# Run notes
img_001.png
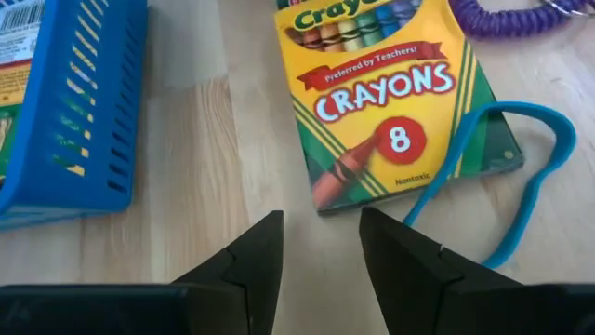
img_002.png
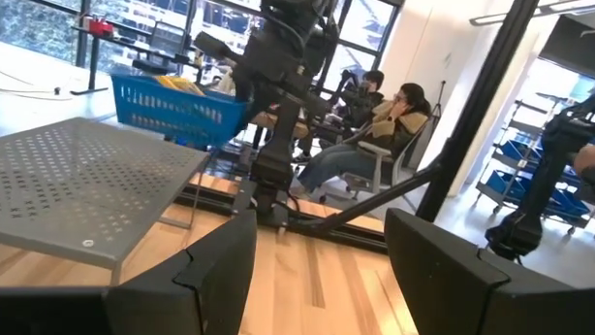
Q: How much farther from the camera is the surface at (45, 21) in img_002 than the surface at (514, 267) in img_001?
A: 387.4 cm
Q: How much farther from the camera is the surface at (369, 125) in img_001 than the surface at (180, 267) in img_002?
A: 3.9 cm
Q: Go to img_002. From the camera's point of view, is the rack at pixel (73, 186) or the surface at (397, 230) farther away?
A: The rack at pixel (73, 186)
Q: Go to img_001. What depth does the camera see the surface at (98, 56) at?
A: 11.4 cm
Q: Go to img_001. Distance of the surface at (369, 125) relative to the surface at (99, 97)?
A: 10.1 cm
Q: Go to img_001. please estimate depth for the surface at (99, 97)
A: 11.3 cm
